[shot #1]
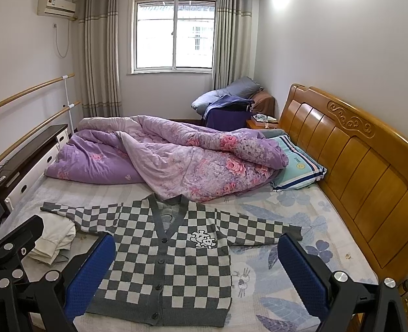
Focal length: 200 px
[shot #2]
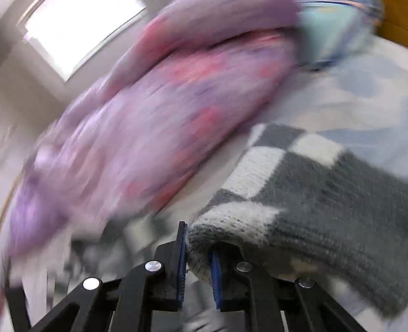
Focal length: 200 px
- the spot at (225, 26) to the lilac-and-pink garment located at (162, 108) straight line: 0.22 m.
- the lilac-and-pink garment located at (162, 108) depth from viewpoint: 0.38 m.
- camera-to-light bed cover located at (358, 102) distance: 0.32 m.
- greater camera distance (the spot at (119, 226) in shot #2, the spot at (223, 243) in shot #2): The spot at (119, 226) in shot #2.
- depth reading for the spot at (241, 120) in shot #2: 0.39 m.
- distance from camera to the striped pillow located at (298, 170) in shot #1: 1.25 m.
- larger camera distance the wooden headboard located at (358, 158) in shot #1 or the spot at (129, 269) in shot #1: The wooden headboard located at (358, 158) in shot #1.
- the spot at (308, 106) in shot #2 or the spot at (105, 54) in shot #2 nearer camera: The spot at (308, 106) in shot #2.
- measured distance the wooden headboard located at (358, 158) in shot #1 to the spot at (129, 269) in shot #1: 1.29 m.
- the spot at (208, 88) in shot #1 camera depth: 3.35 m.
